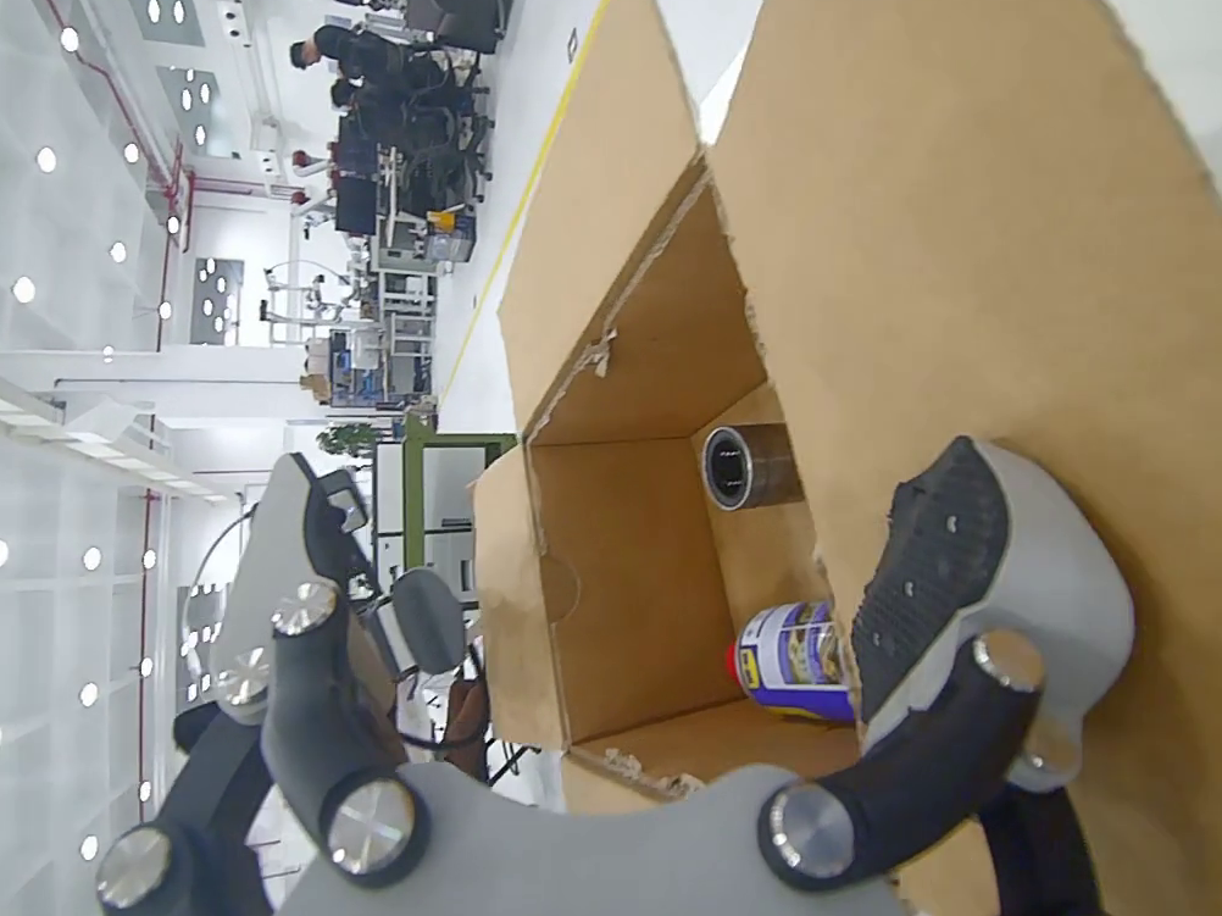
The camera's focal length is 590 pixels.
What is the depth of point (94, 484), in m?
5.388
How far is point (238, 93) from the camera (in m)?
5.323
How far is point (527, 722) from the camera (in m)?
0.466
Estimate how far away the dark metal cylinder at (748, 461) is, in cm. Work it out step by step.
True size ≈ 5.2 cm
Edges: (743, 425), (756, 509)
Size in the image = sqrt((756 - 743)^2 + (509 - 425)^2) = 85 px
Depth = focal length * true size / size in the image = 590 * 5.2 / 85 = 36.1 cm
